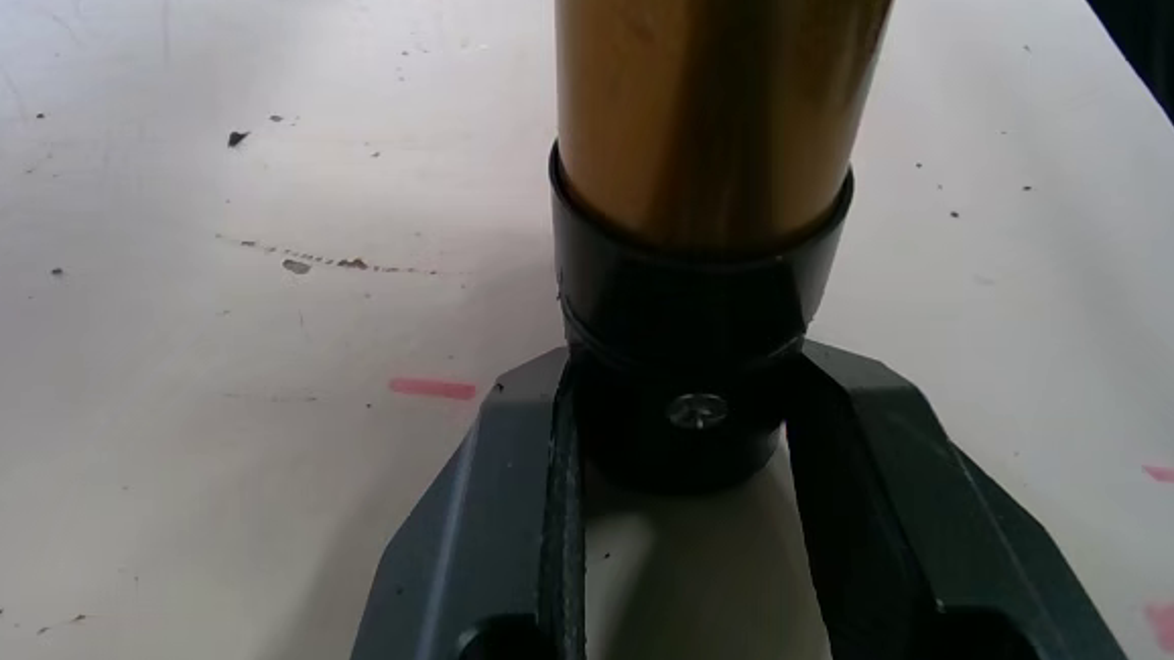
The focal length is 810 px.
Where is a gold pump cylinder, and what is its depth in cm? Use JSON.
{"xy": [679, 49], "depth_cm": 5.8}
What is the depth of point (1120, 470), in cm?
10.8
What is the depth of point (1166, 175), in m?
0.154
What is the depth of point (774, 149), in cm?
6.3
